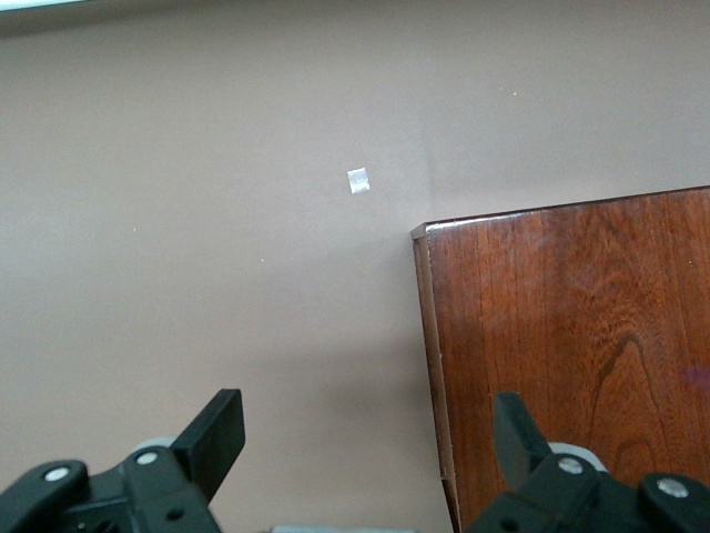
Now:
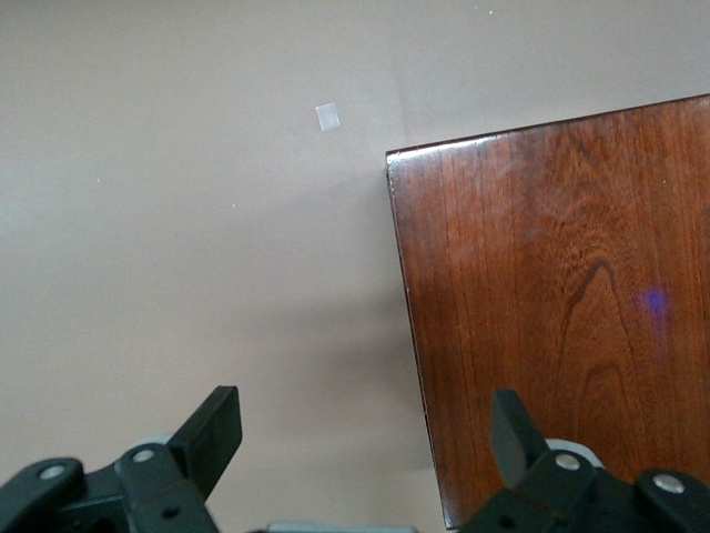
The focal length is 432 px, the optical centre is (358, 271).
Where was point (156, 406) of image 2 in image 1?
hidden
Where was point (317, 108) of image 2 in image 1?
[349, 172]
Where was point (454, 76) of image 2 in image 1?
[479, 148]
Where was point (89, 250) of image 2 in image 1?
[117, 296]
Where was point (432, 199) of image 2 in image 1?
[467, 269]
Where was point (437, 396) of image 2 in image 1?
[466, 465]
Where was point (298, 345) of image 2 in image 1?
[317, 401]
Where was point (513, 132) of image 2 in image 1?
[545, 210]
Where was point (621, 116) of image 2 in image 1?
[648, 199]
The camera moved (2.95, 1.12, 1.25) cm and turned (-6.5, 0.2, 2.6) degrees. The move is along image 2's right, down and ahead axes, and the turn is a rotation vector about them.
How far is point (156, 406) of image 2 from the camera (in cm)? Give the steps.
Same point in image 1: hidden, so can't triangulate
Depth by eye: about 61.0 cm
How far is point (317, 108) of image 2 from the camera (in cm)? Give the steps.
Same point in image 1: (349, 172)
Lens distortion: small
Corrected for the turn = (349, 172) rotated by (6.5, -0.2, -2.6) degrees = (341, 119)
Shift in x = 341 - 317 = 24 px
Pixels from centre = 341 - 358 = -17 px
Depth = (focal length * move right - pixels from centre * move ahead) / shift = (432 * 2.95 - (-17) * 1.25) / 24 = (1274.4 - (-21.25)) / 24 = 1295.65 / 24 = 54.0 cm
